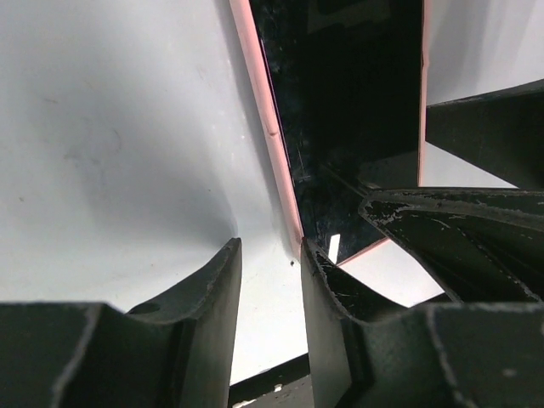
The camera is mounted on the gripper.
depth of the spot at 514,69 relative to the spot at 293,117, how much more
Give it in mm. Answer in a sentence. It's 56 millimeters farther away.
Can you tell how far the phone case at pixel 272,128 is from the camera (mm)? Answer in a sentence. I'd estimate 127 millimeters.
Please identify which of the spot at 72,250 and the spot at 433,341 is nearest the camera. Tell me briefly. Looks like the spot at 433,341.
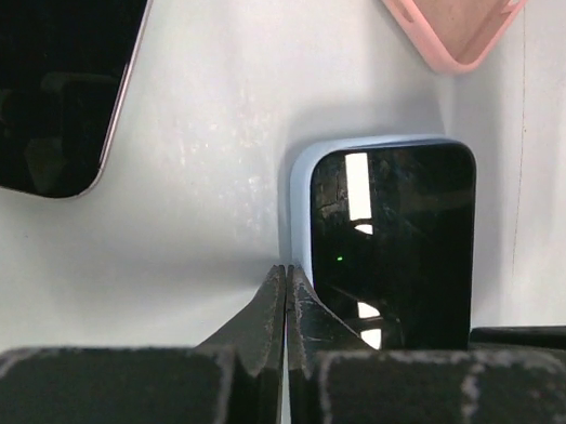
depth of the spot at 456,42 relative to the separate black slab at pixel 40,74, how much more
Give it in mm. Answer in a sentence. It's 61 millimeters farther away.
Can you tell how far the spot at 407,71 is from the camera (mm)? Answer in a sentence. I'd estimate 163 millimeters.
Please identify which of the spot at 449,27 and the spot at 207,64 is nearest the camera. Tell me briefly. Looks like the spot at 207,64.
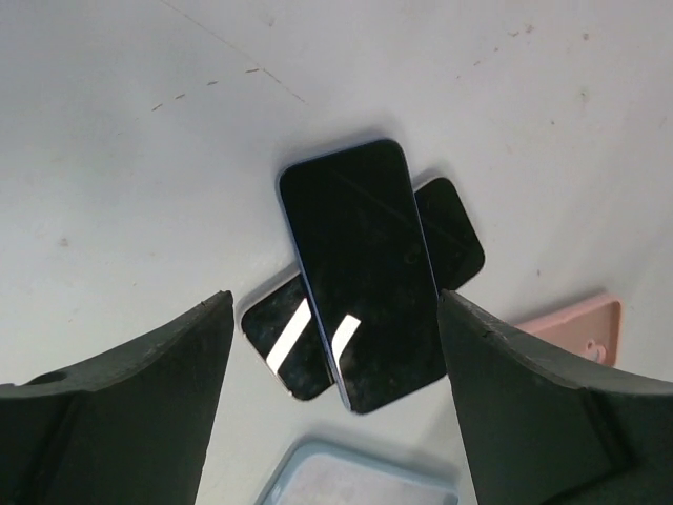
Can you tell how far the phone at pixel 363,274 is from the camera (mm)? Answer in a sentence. I'd estimate 223 millimeters.
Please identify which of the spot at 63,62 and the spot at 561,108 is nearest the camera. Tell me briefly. Looks like the spot at 63,62.
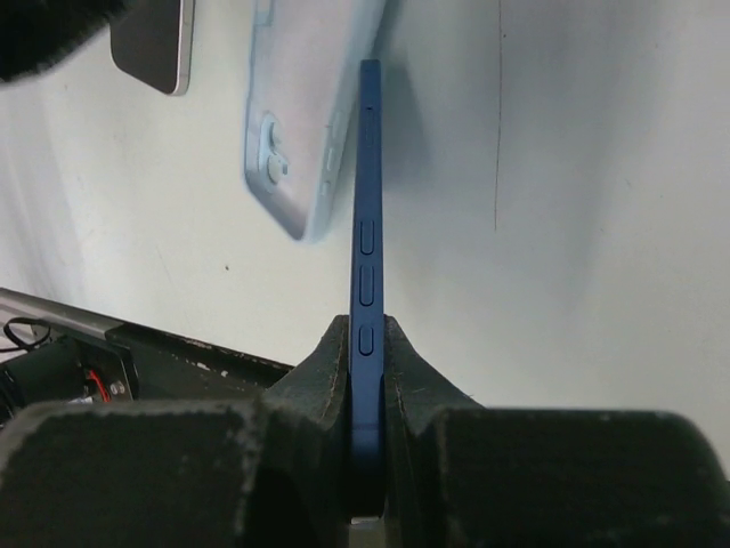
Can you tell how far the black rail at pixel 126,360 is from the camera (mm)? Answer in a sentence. I'd estimate 401 millimeters.
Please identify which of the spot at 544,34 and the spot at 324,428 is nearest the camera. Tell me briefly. Looks like the spot at 324,428.
